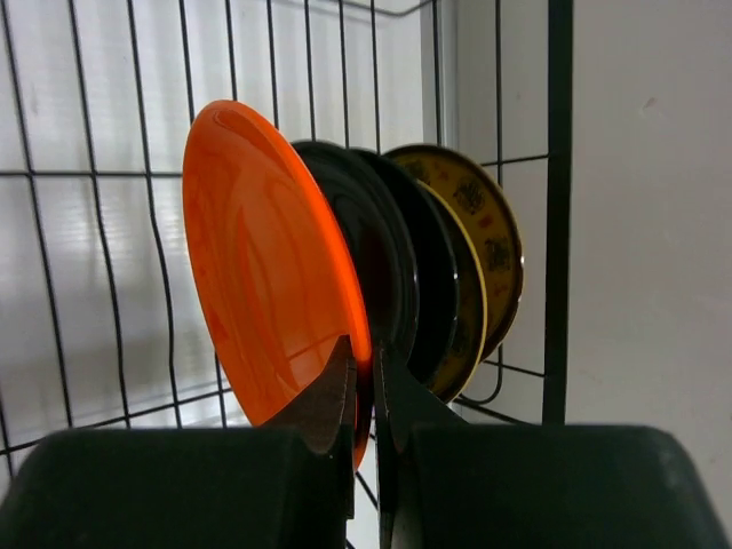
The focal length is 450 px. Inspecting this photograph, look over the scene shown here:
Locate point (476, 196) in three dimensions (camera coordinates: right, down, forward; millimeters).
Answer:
(60, -49, 266)

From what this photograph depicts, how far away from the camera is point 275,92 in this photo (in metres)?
0.293

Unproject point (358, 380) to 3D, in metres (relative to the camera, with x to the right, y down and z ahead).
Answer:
(-0.004, 0.026, 0.117)

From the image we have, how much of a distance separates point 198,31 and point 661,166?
1.057 ft

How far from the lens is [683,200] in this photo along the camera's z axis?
312 mm

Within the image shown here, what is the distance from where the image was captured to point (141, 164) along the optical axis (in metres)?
0.253

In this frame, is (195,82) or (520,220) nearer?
(195,82)

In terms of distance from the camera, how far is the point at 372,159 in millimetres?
224

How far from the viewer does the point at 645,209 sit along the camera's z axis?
0.332 metres

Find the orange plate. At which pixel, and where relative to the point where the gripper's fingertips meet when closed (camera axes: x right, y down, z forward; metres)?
(269,263), offset (-0.039, -0.028, 0.029)

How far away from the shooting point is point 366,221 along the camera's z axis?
21.2 centimetres

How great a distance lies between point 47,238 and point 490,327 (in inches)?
9.63

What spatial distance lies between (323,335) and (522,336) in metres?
0.319

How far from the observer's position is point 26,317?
0.758 ft

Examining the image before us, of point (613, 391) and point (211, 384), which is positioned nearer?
point (211, 384)

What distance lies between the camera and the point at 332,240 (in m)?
0.121

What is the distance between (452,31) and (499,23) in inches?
2.22

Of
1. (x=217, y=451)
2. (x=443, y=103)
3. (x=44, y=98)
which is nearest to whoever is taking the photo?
(x=217, y=451)

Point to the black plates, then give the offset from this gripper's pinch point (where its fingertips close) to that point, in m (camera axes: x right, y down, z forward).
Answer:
(383,245), offset (0.007, -0.037, 0.057)
